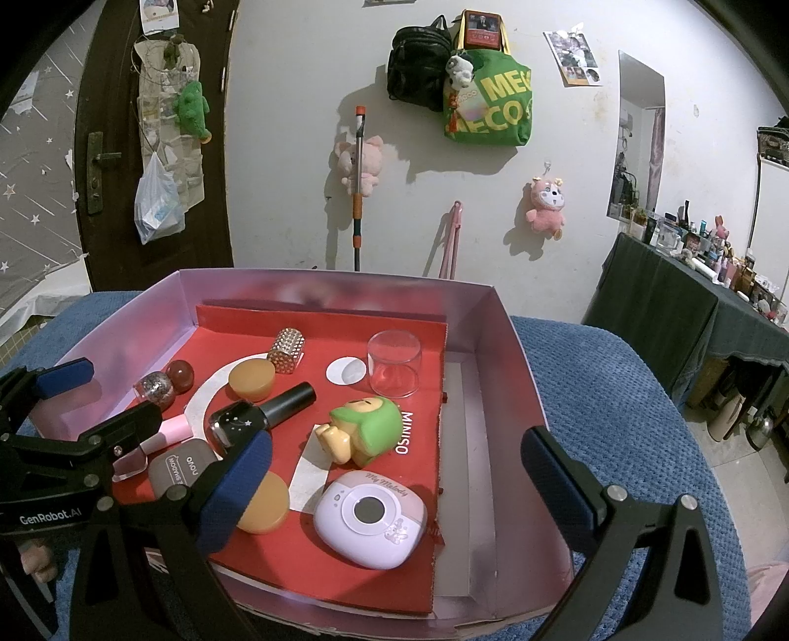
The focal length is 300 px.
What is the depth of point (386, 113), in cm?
92.8
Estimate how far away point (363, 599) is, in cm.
10.1
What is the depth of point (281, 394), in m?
0.196
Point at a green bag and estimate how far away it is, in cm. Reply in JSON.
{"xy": [497, 103], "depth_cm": 73.2}
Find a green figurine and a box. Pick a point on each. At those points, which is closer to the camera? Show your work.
Green figurine: pixel (365, 428), depth ≈ 15.0 cm
Box: pixel (505, 564), depth ≈ 10.8 cm
Depths: 10.8 < 15.0
Answer: box
